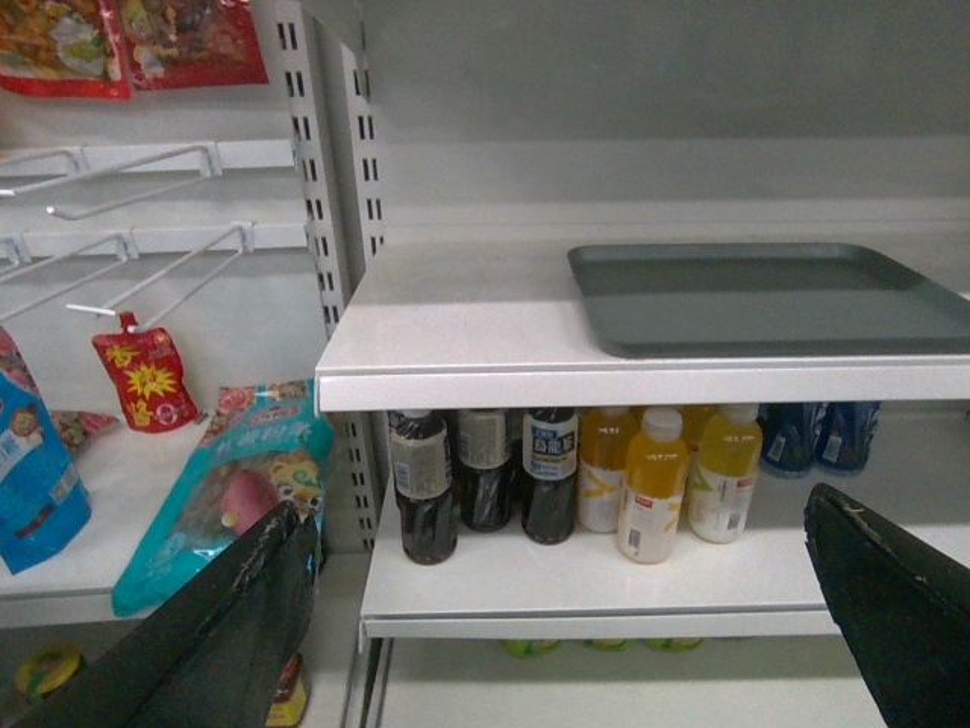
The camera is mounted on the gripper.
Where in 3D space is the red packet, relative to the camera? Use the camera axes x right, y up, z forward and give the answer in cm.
(-47.0, -1.0, 82.1)
